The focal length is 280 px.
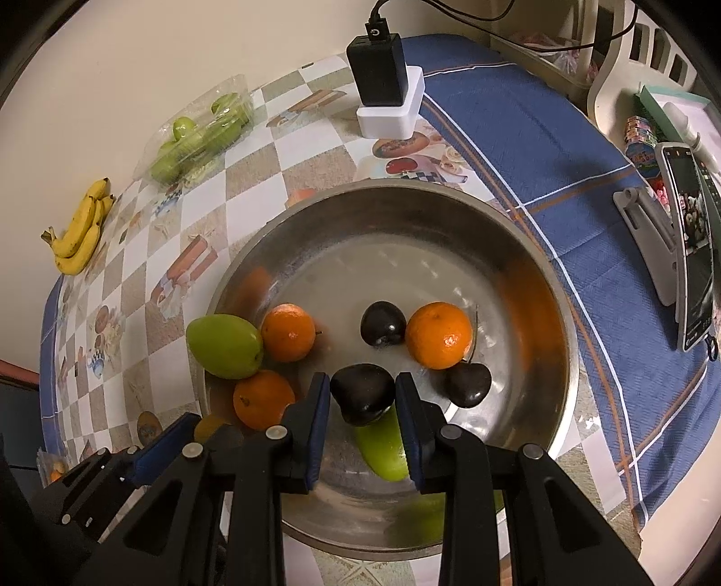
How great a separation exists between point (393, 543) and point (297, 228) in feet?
0.69

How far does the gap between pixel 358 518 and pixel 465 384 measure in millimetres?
106

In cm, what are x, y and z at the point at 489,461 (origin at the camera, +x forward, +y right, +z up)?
(6.3, 3.6, -4.2)

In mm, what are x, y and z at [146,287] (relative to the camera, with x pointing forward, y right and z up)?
(249, -246, 26)

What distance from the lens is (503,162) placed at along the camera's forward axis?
188 millimetres

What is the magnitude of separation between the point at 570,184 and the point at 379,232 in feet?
0.59

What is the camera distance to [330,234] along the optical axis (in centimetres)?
19.1

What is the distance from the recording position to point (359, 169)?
217 millimetres

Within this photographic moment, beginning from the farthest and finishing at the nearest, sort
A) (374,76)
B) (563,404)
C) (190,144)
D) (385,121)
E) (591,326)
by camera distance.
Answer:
(190,144) → (385,121) → (374,76) → (591,326) → (563,404)

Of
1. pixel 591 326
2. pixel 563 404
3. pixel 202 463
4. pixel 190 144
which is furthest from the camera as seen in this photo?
pixel 190 144

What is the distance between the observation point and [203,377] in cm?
16.2

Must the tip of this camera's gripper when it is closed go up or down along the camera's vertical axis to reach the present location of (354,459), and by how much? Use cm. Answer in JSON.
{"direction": "down", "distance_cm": 5.8}

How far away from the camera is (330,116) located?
25.1 centimetres

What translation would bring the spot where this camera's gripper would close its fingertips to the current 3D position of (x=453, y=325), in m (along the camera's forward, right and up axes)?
(0.006, 0.047, 0.029)

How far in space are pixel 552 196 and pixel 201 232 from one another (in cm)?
32.7

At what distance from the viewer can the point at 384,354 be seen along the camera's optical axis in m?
0.17

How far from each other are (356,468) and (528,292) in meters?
0.15

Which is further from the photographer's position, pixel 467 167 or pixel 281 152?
pixel 281 152

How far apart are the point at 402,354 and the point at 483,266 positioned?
0.08 m

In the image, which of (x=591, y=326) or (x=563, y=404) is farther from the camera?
(x=591, y=326)

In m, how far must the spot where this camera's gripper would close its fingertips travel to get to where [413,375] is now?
0.05

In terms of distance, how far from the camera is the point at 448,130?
211 mm

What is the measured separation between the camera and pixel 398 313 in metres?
0.16

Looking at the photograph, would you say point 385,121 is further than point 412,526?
Yes

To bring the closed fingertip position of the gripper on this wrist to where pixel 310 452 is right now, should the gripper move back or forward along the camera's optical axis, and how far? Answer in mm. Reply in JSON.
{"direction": "back", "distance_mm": 56}

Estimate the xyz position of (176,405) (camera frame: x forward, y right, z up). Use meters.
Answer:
(0.200, -0.165, -0.086)

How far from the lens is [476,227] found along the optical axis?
0.15 meters
